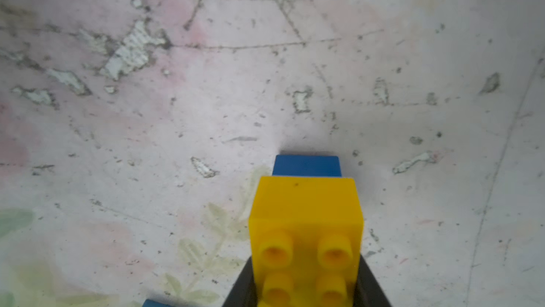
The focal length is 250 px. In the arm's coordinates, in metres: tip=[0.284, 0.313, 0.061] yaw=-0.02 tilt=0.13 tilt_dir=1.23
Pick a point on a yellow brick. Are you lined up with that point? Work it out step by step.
Yellow brick: pixel (305, 216)
Spot straight below the gripper: (302, 270)
Gap right in the picture ≈ -0.001 m
Gap up in the picture ≈ 0.034 m
Picture right, in the arm's axes = (cos(yaw), sin(yaw)) = (cos(-0.02), sin(-0.02)) = (1.000, -0.020)
Picture up, in the arm's axes = (-sin(yaw), cos(yaw)) = (0.020, 1.000)
Move = gap right · picture right + gap up · picture up = -0.001 · (1.000, -0.020) + 0.034 · (0.020, 1.000) = (0.000, 0.034) m
Goal = tip + move = (0.284, 0.313) + (0.000, 0.034) = (0.284, 0.347) m
Length of the move = √(0.000² + 0.034²) = 0.034 m
Lined up (within 0.02 m)? 0.034 ≥ 0.02, so no
